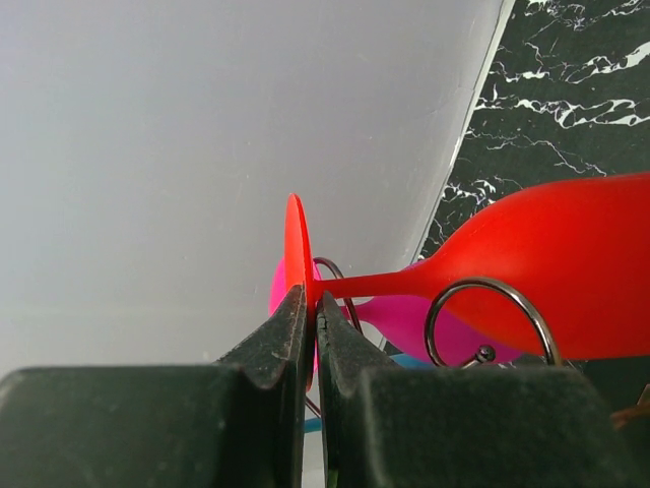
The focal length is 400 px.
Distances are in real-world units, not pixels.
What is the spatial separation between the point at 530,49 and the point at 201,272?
497 millimetres

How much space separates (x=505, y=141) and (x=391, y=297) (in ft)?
1.157

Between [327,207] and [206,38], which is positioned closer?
[206,38]

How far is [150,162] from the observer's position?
0.449 m

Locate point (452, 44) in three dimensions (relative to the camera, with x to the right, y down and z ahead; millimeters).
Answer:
(181, -271, 530)

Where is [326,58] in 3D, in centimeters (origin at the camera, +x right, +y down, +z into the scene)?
(1.1, -22.5, 47.5)

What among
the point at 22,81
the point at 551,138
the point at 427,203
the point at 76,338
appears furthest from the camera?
the point at 427,203

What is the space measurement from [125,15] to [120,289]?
0.305 m

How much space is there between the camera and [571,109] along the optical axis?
431mm

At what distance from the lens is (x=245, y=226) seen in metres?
0.525

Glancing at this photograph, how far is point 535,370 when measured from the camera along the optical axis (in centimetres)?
3.4

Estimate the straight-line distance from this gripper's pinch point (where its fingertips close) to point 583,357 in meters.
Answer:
0.112

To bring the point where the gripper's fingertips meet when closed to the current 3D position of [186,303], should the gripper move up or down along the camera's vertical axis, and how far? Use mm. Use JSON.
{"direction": "down", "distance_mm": 58}

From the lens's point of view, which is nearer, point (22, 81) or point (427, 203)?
point (22, 81)

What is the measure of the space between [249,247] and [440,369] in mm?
516

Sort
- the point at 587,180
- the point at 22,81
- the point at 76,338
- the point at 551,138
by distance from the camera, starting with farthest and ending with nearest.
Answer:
1. the point at 76,338
2. the point at 551,138
3. the point at 22,81
4. the point at 587,180

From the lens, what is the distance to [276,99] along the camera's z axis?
47.3 cm

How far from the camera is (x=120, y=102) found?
0.413 meters

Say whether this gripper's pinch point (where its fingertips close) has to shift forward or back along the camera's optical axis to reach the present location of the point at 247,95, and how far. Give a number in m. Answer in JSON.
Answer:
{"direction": "forward", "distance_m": 0.309}

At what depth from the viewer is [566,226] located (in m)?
0.149

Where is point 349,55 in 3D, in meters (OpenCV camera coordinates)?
(0.039, -0.233, 0.484)

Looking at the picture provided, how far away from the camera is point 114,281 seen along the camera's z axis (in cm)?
48.7

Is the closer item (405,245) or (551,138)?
(551,138)

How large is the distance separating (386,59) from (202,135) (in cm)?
25.0

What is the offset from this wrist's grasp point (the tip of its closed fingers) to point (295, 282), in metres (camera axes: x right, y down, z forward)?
(-0.007, -0.005, 0.004)

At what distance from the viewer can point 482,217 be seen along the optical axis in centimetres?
16.8

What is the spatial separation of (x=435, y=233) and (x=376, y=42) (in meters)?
0.275
